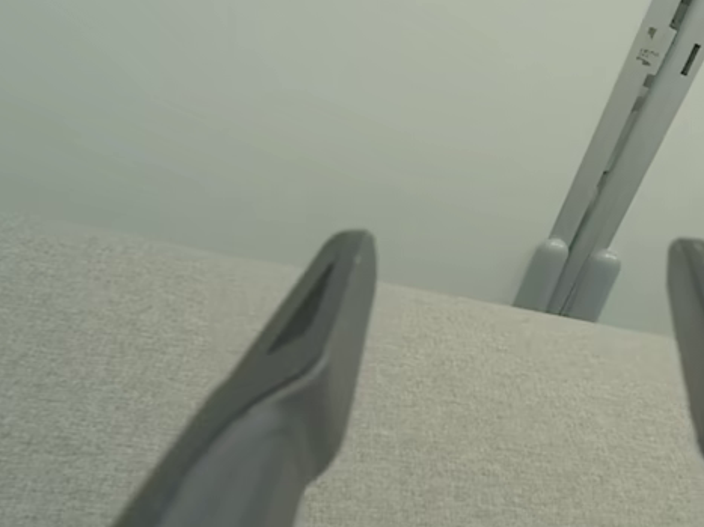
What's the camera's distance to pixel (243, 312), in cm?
40 centimetres.
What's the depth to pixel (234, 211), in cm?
81 centimetres.
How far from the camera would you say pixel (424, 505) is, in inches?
12 inches.
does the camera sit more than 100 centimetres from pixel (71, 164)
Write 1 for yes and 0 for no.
0
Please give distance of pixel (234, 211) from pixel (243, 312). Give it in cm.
42 centimetres.
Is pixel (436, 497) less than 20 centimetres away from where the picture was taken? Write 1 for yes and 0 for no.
0
